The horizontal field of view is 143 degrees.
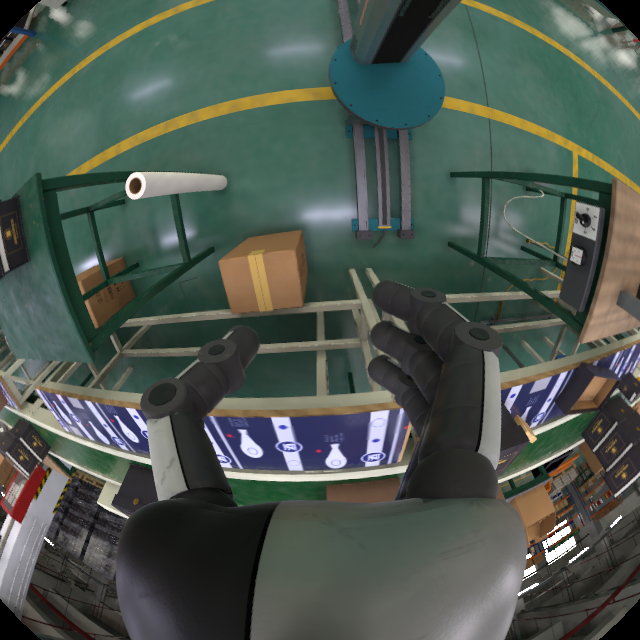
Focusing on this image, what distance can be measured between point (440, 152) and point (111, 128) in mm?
1707

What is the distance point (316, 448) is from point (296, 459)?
2.69 inches

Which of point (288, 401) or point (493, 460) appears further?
point (288, 401)

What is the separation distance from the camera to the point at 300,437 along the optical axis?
479mm

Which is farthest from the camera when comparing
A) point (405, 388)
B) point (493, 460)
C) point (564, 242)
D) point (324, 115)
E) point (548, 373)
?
point (564, 242)

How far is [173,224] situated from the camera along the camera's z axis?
42.21 inches

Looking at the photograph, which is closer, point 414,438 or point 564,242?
point 414,438

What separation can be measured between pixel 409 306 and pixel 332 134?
3.692 feet

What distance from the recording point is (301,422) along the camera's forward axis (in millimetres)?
454

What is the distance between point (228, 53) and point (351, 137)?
75.3 cm

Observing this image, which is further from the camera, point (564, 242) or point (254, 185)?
point (564, 242)

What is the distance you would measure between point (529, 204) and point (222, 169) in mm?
1622

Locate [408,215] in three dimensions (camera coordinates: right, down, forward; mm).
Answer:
(399, -471, 1041)

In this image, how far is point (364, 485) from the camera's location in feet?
1.908

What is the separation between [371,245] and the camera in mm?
1151

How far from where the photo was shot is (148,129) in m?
0.812

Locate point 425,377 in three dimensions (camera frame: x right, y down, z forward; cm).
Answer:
(4.3, 2.3, 9.6)

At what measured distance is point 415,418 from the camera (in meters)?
0.106

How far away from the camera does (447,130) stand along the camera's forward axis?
0.860 meters

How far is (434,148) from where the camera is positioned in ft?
2.991

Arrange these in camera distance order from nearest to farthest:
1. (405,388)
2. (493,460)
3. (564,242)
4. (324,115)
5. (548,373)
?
1. (493,460)
2. (405,388)
3. (548,373)
4. (324,115)
5. (564,242)

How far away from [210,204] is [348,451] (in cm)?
114.0

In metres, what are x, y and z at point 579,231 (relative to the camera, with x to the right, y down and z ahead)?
(0.592, -0.202, 0.341)
